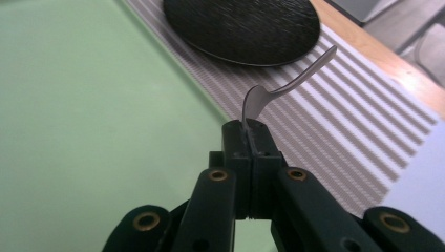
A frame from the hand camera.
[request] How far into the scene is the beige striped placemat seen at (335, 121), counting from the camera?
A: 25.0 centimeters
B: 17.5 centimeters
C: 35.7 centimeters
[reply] A
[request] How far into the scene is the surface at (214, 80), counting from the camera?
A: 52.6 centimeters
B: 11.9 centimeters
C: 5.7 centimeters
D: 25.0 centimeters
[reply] D
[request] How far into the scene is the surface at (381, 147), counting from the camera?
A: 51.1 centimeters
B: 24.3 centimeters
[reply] B
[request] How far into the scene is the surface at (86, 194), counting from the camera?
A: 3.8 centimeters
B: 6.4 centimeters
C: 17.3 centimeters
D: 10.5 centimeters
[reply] C
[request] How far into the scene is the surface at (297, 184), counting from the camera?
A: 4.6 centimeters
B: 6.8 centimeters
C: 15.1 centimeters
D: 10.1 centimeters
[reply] B
